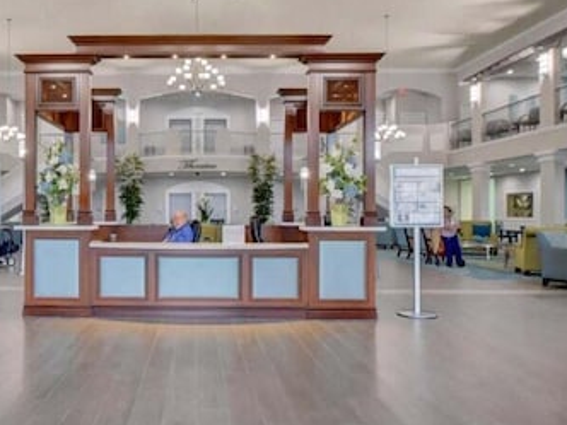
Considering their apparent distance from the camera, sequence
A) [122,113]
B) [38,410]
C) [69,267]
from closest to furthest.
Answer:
[38,410] → [69,267] → [122,113]

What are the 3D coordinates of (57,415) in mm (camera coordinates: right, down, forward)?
(-1176, 1060, 2782)

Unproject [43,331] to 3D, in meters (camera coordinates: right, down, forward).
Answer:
(-2.14, 1.08, 4.74)

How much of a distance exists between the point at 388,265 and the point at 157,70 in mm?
8578

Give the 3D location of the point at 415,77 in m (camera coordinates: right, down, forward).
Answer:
(3.74, -3.95, 16.97)

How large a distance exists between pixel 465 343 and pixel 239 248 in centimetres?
217

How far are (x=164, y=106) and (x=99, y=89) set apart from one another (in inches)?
487

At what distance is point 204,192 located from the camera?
18.6 metres

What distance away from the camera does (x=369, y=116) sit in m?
6.18

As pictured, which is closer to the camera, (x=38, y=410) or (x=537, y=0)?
(x=38, y=410)

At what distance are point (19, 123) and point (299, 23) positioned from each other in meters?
10.4

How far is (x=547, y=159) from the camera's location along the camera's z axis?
1375 centimetres

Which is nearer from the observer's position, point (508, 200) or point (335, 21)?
point (335, 21)

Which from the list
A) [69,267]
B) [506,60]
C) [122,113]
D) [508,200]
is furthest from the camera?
[508,200]

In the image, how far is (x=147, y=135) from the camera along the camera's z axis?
17.3 metres

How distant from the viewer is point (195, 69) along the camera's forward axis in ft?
33.4

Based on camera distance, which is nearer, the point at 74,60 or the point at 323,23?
the point at 74,60

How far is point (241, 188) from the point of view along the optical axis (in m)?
18.6

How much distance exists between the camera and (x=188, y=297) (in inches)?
221

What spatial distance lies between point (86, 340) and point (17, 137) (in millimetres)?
11953

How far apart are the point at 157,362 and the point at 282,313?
6.66 feet

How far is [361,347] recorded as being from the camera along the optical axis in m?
4.67

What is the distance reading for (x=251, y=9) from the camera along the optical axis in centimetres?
1095
